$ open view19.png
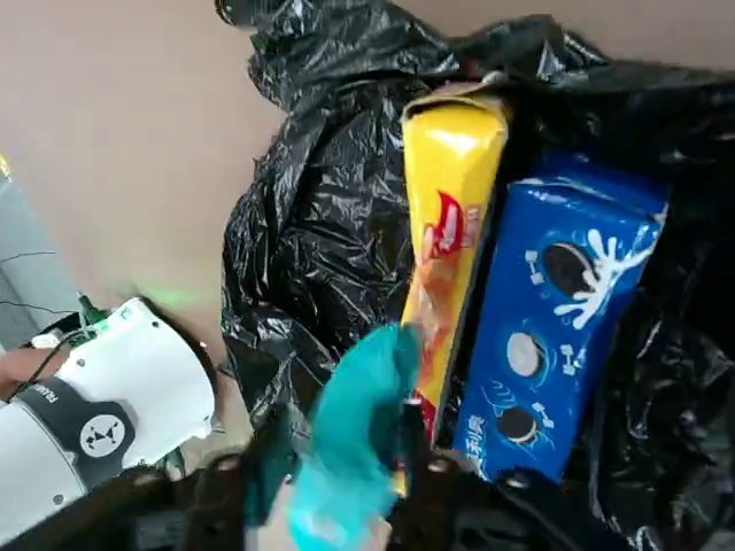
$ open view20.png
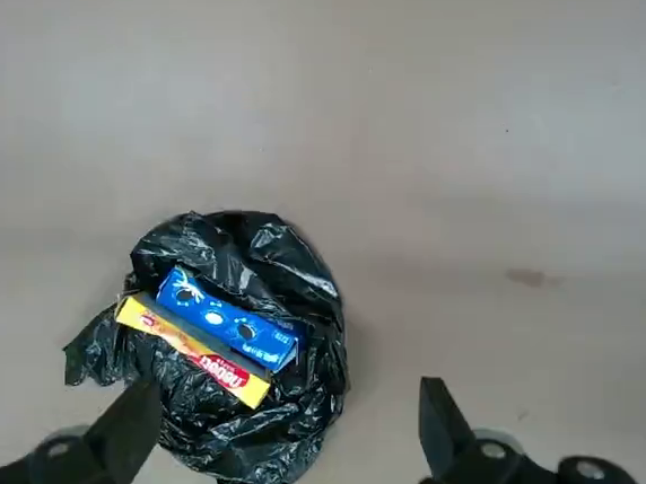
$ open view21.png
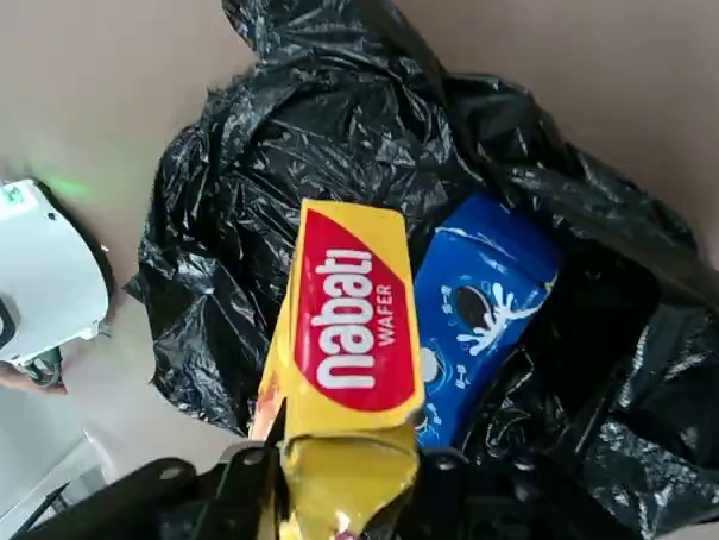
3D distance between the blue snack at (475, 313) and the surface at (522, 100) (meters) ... 0.091
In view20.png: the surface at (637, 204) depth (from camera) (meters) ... 0.558
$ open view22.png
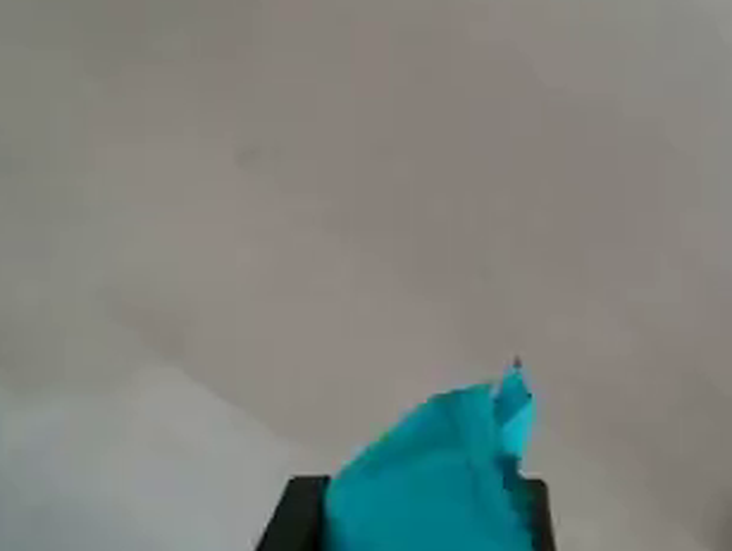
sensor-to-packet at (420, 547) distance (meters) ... 0.131
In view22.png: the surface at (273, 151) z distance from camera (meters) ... 0.593
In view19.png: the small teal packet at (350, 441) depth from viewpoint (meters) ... 0.149
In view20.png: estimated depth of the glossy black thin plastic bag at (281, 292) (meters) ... 0.522
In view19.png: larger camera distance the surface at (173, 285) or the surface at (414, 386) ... surface at (173, 285)
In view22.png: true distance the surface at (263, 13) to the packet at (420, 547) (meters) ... 0.452
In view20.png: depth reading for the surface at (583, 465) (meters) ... 0.091
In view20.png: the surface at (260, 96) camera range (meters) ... 0.538
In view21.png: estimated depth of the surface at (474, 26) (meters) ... 0.211
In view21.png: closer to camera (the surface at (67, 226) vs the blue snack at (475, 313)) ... blue snack at (475, 313)
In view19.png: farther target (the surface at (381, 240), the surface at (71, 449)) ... surface at (71, 449)
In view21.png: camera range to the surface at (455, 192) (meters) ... 0.230
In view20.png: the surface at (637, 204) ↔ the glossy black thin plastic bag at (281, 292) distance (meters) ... 0.462
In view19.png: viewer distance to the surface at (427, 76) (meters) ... 0.203
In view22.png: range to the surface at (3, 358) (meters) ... 0.717
